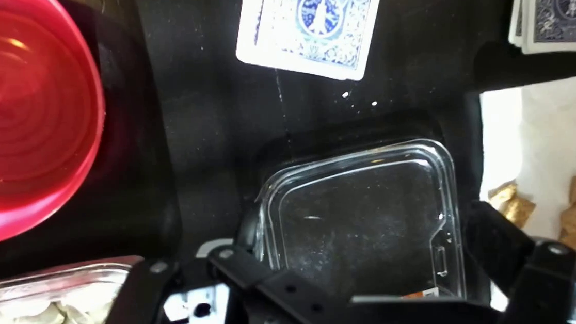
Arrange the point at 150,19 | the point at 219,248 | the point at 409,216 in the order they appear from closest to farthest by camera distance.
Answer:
the point at 219,248
the point at 150,19
the point at 409,216

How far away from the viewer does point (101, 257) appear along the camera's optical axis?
217mm

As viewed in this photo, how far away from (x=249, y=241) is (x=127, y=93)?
125 millimetres

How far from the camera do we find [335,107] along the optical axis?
0.22 meters

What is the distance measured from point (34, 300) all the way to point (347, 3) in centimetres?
21.6

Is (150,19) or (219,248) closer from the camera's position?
(219,248)

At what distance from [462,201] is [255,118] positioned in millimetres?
147

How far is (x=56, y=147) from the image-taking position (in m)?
0.20

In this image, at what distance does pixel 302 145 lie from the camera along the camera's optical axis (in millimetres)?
225

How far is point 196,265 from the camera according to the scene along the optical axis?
11.6 cm

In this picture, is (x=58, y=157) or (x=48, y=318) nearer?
(x=48, y=318)

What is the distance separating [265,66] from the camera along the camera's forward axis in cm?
21.3

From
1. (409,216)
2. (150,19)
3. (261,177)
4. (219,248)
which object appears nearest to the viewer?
(219,248)

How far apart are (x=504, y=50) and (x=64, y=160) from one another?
263mm

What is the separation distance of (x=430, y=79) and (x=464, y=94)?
2.5 cm

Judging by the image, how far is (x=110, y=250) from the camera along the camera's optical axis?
218 millimetres

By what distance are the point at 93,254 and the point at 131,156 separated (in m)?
0.06

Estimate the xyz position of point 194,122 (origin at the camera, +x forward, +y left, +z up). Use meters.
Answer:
(0.212, 0.052, 0.022)

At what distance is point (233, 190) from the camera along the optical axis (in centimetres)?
22.3

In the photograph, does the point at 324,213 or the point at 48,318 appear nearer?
the point at 48,318

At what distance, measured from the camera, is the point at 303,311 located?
0.270 feet

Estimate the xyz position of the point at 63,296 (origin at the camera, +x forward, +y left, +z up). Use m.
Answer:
(0.174, 0.102, -0.061)

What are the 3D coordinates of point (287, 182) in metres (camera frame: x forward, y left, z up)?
(0.227, 0.000, -0.013)
